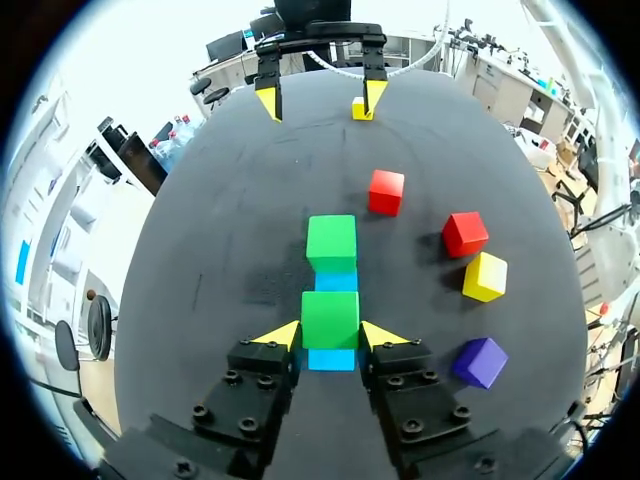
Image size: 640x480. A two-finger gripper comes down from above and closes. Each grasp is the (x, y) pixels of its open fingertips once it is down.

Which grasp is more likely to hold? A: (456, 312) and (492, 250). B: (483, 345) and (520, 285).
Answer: A

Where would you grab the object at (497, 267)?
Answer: [[465, 316], [491, 252]]

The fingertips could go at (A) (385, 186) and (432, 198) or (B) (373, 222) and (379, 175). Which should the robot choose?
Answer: B

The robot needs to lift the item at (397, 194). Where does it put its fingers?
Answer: [[360, 193], [410, 203]]

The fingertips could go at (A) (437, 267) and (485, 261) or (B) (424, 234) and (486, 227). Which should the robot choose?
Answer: B

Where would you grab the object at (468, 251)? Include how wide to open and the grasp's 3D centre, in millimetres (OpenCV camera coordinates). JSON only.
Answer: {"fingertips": [[426, 240], [490, 239]], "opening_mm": 76, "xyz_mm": [126, -4, 173]}

